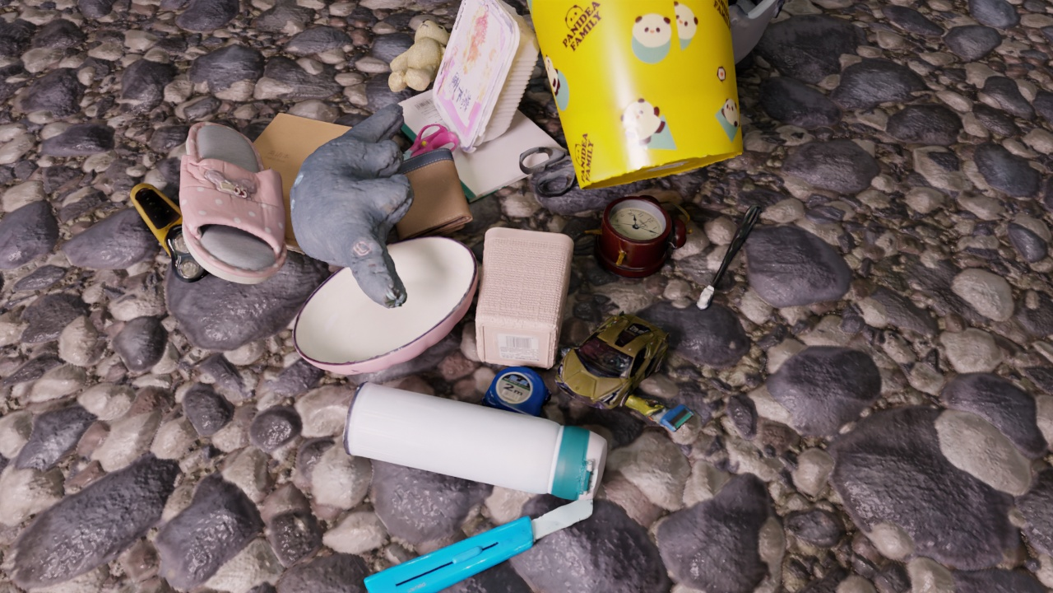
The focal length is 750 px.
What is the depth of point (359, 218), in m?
0.76
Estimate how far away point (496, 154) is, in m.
0.96
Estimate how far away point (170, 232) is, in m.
0.79
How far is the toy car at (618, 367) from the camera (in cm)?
71.4
